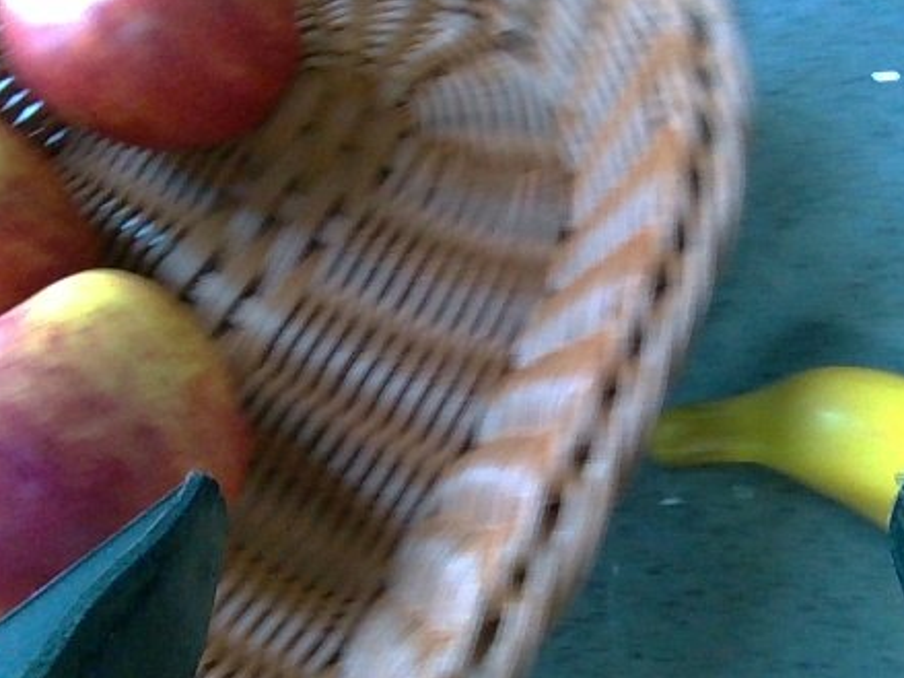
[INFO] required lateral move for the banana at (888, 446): right
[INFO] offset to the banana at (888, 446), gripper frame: right: 9.2 cm / down: 5.4 cm / forward: 8.0 cm
